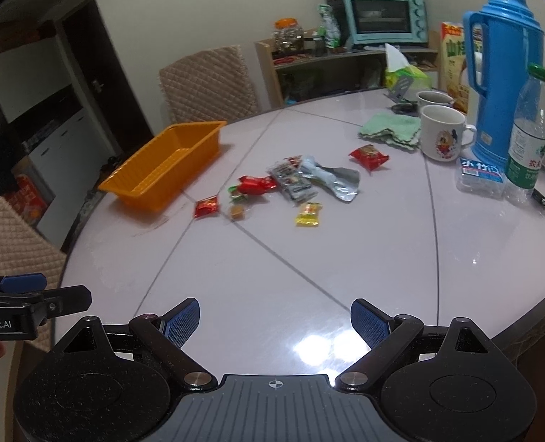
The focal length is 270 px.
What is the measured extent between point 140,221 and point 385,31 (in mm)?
1343

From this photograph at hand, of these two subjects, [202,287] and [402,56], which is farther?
[402,56]

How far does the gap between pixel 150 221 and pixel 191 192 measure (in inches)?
3.90

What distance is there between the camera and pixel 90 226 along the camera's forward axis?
0.54m

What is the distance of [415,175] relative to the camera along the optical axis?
0.40 m

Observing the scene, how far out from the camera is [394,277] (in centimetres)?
28.2

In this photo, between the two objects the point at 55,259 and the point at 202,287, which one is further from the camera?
the point at 55,259

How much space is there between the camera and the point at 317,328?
26.3 cm

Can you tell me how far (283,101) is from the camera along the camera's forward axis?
3.636 ft

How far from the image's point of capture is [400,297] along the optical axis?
263 millimetres

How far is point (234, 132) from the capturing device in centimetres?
67.6

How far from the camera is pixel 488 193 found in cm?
32.1

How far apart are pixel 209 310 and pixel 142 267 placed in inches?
6.45

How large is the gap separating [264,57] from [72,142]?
2.29 m

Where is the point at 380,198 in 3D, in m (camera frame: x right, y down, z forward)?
(0.162, -0.035, 0.376)

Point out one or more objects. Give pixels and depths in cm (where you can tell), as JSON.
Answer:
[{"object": "water bottle", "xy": [528, 134]}, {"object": "empty orange tray", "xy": [166, 166]}, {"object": "yellow candy", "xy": [307, 214], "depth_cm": 37.3}, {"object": "red packet", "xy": [206, 206], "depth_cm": 43.6}, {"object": "silver pouch", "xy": [332, 177], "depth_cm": 40.3}]

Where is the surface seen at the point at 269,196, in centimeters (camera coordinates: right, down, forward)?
(-0.6, -4.0, 44.0)

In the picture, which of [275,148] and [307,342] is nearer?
[307,342]
